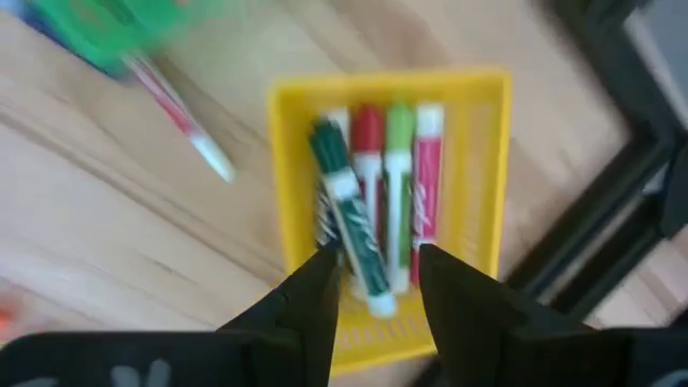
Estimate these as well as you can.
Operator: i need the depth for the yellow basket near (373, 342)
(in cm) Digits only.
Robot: 20
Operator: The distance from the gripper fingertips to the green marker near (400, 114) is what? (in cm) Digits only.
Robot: 10
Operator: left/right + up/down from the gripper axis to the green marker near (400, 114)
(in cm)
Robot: right 2; up 3
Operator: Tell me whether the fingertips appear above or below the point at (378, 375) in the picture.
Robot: above
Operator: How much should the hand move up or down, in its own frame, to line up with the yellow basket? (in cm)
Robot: down 9
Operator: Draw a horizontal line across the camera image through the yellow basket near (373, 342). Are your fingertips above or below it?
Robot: above
